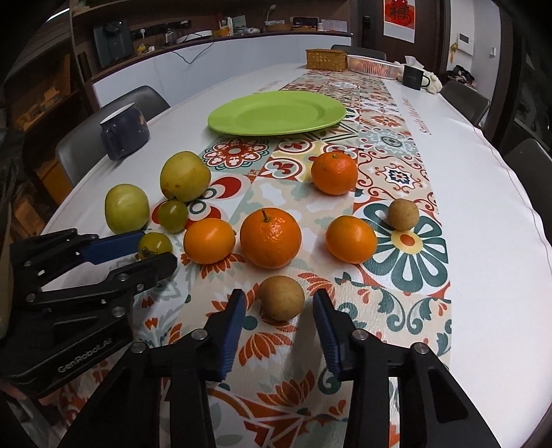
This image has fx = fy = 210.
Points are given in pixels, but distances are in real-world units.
- What is the direct line distance between the point at (x=263, y=266) and the point at (x=317, y=95)? Answer in a sentence.
- From the point at (x=263, y=266) to the point at (x=317, y=95) it is 348 mm.
- I'm trying to figure out if the point at (x=317, y=95) or the point at (x=253, y=141) is closer to the camera. Which? Answer in a sentence.
- Looking at the point at (x=317, y=95) and the point at (x=253, y=141), what sits nearer the lens is the point at (x=253, y=141).
- What's the camera depth reading for the point at (x=377, y=105)? Answer in a sentence.
- Seen from the camera, the point at (x=377, y=105) lies at a depth of 357 mm.
- I'd like the distance from the camera to the point at (x=263, y=266). Answer in a sentence.
- The camera is separated from the point at (x=263, y=266) by 135 mm.
- closer one? the point at (x=390, y=371) / the point at (x=317, y=194)
Answer in a sentence.
- Out of the point at (x=390, y=371) and the point at (x=317, y=194), closest to the camera is the point at (x=390, y=371).
- Estimate depth: the point at (x=180, y=369). Answer in a sentence.
- Measured from the camera, the point at (x=180, y=369) is 56 mm away.
